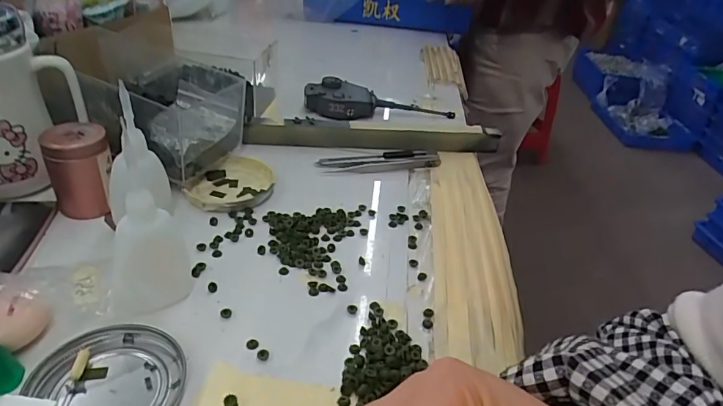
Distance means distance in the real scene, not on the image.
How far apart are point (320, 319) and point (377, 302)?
0.04m

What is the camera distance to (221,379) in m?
0.27

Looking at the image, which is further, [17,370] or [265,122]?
[265,122]

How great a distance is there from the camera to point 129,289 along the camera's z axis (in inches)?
11.69

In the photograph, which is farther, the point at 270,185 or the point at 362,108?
the point at 362,108

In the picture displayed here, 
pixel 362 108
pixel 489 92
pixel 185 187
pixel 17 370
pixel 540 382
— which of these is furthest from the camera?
pixel 489 92

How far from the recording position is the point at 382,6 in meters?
0.94

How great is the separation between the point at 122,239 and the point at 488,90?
97.0 cm

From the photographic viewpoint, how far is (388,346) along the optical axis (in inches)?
11.71

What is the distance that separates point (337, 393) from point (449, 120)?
1.406 feet

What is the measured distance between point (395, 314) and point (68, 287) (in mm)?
206

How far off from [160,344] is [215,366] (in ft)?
0.12

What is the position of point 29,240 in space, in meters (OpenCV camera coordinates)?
(-0.239, 0.027, 0.343)

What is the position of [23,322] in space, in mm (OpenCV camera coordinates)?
(-192, 67, 270)

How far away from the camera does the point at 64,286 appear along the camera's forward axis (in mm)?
289

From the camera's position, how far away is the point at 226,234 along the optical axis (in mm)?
380

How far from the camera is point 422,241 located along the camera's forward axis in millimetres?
398

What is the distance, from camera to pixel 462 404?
6.44 inches

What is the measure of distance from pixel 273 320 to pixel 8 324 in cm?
14.8

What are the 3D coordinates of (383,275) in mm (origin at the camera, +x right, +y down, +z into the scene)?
(17, 55, 360)

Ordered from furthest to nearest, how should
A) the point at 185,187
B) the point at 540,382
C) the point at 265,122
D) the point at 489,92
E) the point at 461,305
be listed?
the point at 489,92 > the point at 265,122 > the point at 185,187 > the point at 461,305 > the point at 540,382

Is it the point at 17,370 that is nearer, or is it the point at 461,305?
the point at 17,370

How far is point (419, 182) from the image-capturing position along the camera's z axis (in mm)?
473
